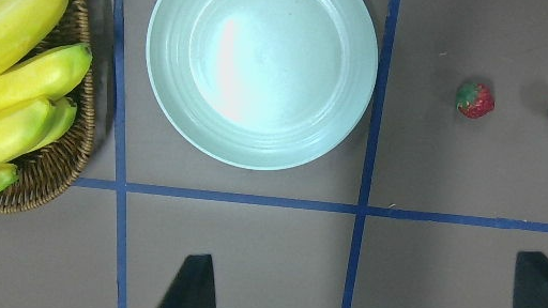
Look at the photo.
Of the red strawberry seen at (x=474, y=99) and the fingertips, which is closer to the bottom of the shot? The fingertips.
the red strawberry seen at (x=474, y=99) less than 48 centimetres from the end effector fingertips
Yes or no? Yes.
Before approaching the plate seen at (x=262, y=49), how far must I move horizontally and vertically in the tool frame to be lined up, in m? 0.075 metres to the left, 0.060 metres up.
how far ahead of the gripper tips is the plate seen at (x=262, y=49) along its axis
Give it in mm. Approximately 300 millimetres.
